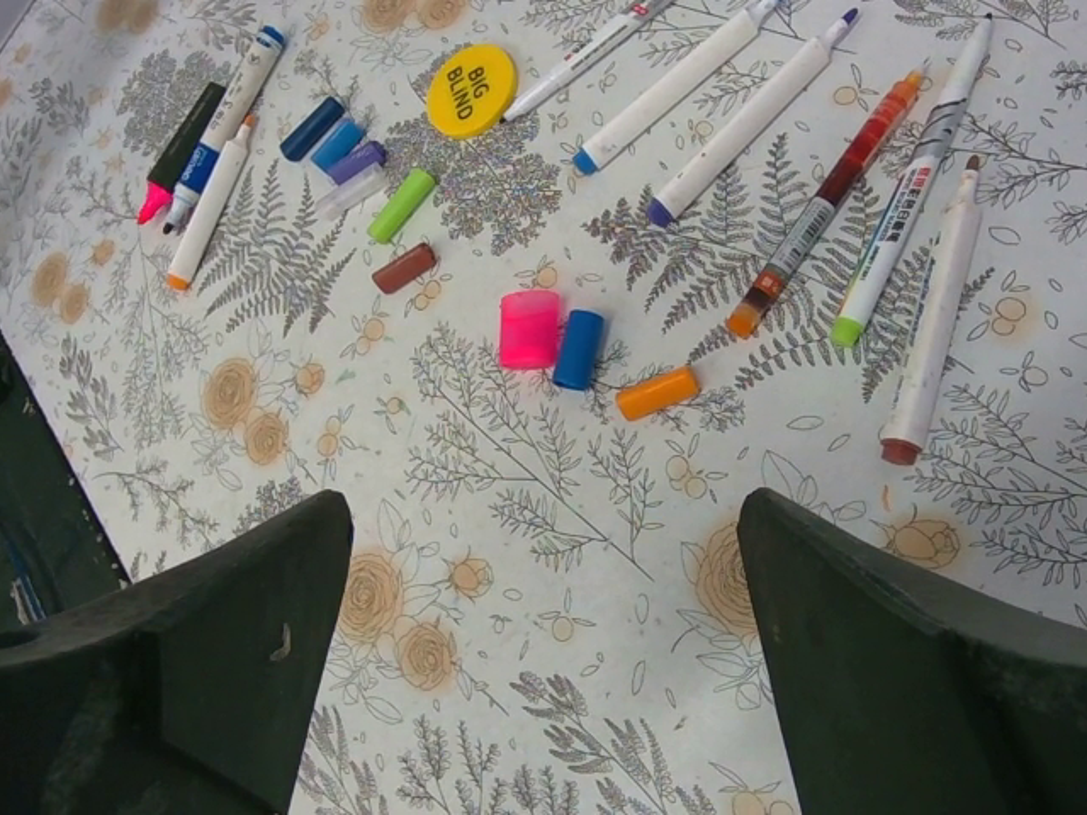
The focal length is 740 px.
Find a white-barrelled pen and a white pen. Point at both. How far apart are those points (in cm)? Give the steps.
White-barrelled pen: pixel (907, 428), depth: about 24.0 cm
White pen: pixel (946, 114), depth: about 25.9 cm
Gap in the image plane: about 11.4 cm
Depth gap = 25.9 - 24.0 = 1.9 cm
Distance = sqrt(gap in the image plane^2 + depth gap^2) = sqrt(11.4^2 + 1.9^2) = 11.6 cm
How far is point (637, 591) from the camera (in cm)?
27.8
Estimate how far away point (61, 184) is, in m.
0.524
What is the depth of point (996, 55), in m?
0.265
